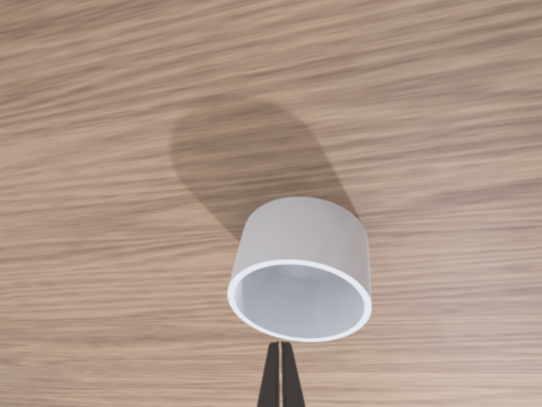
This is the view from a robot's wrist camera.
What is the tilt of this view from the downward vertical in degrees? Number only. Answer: 46
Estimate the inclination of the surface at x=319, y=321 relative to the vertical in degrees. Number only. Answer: 0
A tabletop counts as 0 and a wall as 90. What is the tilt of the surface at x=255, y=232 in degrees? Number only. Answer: 89
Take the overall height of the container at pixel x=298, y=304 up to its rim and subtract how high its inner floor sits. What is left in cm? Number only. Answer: 3.5
